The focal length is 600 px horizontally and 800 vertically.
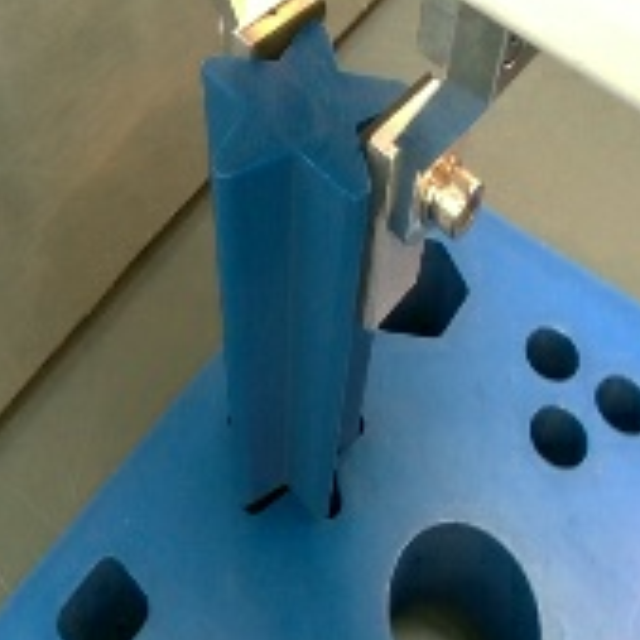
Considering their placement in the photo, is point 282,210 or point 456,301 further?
point 456,301

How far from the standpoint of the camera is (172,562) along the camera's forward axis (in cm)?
18.1

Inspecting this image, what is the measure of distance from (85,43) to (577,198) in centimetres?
26.9

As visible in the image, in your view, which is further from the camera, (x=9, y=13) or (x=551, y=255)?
(x=9, y=13)

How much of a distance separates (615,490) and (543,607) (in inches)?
1.64

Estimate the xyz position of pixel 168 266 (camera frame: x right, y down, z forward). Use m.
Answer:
(-0.080, -0.021, 0.311)

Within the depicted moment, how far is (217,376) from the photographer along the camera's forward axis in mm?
216

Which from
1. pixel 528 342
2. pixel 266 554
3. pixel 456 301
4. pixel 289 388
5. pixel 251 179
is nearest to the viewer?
pixel 251 179

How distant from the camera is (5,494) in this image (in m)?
0.246

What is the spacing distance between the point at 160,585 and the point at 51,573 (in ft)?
0.117

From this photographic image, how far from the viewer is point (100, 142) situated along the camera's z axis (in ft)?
0.975

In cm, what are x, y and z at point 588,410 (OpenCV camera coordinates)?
(9.2, 2.4, 20.8)

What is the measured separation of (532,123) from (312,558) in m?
0.272

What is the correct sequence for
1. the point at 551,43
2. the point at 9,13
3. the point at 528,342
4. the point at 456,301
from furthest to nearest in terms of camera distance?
the point at 9,13
the point at 456,301
the point at 528,342
the point at 551,43

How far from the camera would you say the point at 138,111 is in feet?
1.022

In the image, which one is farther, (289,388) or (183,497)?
(183,497)

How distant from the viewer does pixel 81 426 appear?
26.3 cm

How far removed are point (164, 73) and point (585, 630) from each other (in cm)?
27.8

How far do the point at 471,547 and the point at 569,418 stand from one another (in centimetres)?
5.0

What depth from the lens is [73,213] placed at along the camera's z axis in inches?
11.27

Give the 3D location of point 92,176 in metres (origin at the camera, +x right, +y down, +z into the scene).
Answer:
(-0.114, -0.054, 0.294)

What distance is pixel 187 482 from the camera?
0.194 meters

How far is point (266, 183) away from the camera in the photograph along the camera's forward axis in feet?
0.386
